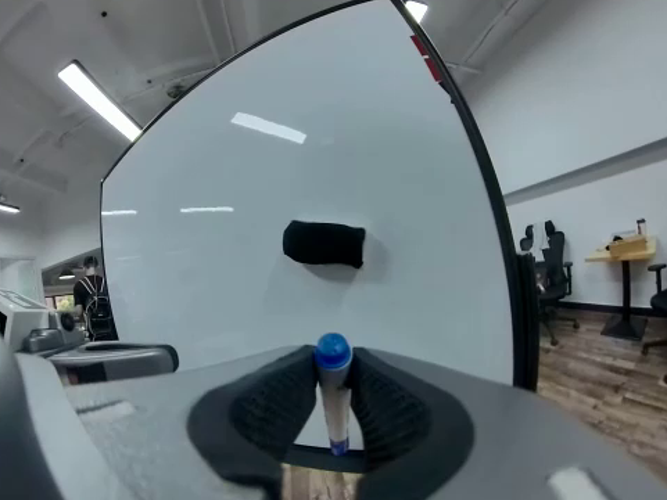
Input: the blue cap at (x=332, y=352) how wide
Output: 1.7 cm.
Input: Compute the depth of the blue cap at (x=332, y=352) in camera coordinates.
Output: 9.6 cm.
